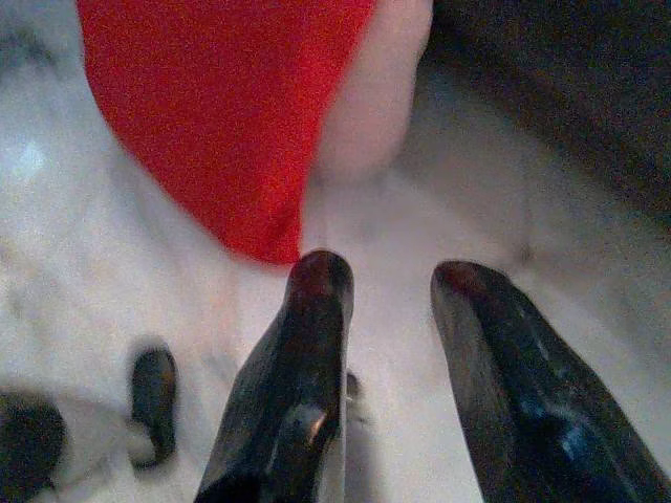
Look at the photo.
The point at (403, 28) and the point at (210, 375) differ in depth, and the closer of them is the point at (403, 28).
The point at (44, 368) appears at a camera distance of 25.5 in.
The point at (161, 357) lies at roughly 22.0 in from the camera.
